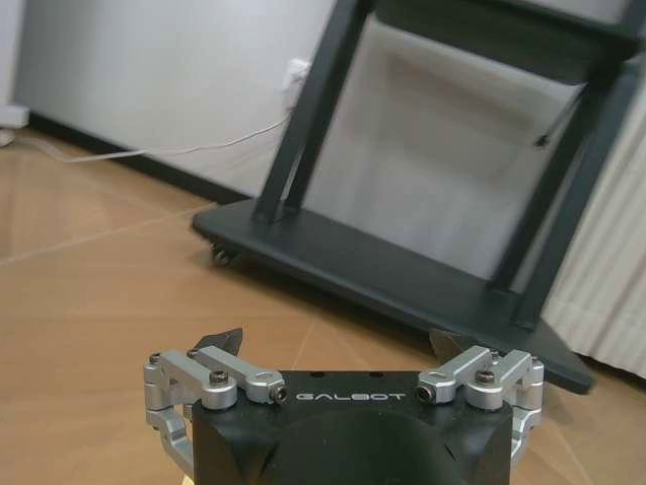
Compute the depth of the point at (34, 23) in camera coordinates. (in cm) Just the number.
99.0

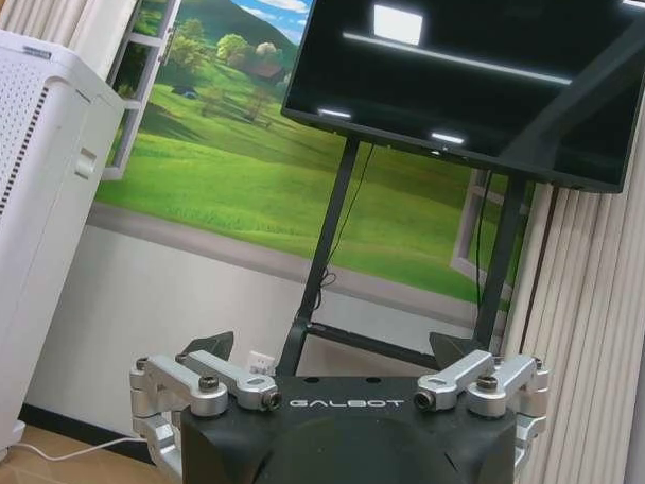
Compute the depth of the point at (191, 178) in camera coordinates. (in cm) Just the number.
142.6

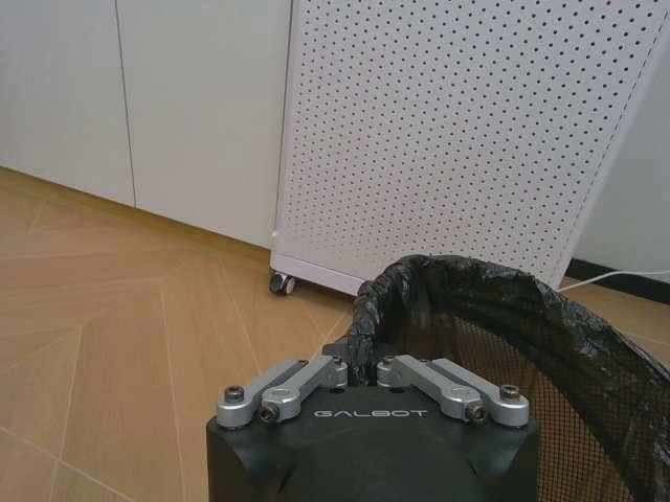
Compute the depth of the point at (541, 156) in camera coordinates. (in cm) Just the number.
63.1

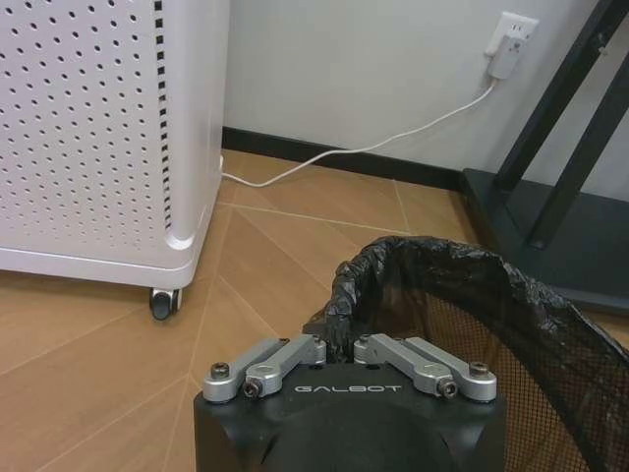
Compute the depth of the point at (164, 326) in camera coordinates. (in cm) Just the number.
57.9

